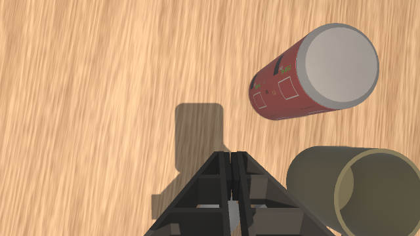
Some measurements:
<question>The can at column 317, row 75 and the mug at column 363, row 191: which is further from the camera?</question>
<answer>The mug</answer>
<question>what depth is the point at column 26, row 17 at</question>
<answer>318 mm</answer>
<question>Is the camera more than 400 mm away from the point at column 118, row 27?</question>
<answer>No</answer>
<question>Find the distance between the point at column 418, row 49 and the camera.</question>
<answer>361 mm</answer>
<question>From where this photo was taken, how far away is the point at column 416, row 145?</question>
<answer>355 mm</answer>
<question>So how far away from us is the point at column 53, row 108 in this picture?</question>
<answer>316 mm</answer>
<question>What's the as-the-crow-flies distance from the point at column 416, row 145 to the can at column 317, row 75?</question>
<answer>216 mm</answer>
